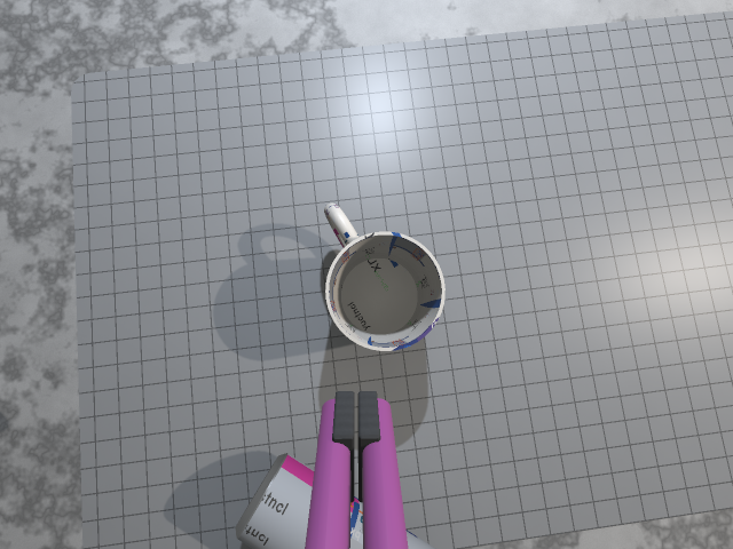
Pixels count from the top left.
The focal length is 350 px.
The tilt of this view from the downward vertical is 7°.
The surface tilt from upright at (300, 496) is 43°.
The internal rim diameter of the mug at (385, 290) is 6.7 cm.
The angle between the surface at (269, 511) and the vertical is 75°.
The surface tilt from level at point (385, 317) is 0°.
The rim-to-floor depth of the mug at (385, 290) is 6.2 cm.
